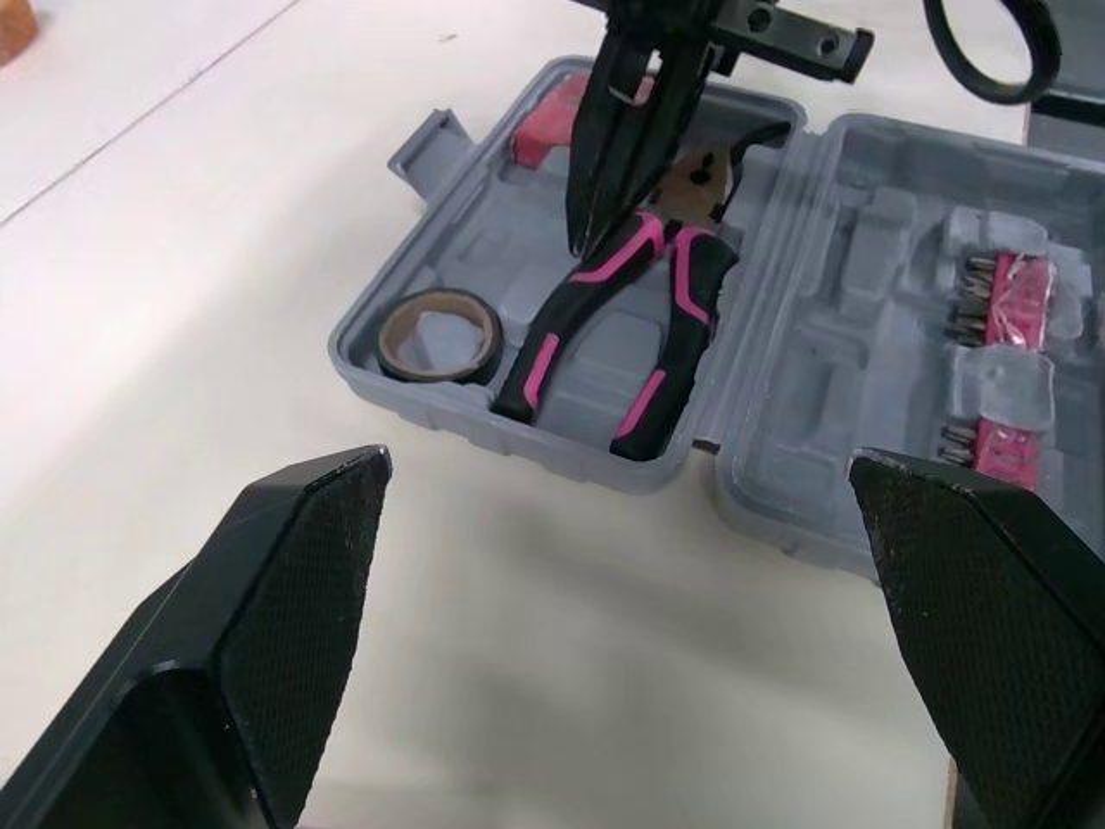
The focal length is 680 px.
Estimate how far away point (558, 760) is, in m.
0.166
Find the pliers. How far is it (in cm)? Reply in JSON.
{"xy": [688, 206], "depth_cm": 25.6}
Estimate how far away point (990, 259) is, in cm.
24.2
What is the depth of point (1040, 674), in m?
0.063
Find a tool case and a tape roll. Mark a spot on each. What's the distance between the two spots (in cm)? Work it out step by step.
Tool case: pixel (853, 223), depth ≈ 25.4 cm
Tape roll: pixel (442, 301), depth ≈ 23.8 cm
Gap in the image plane ≈ 15.6 cm
Depth gap = 25.4 - 23.8 = 1.6 cm
Total distance = √(gap in the image plane² + depth gap²) = √(15.6² + 1.6²) = 15.7 cm
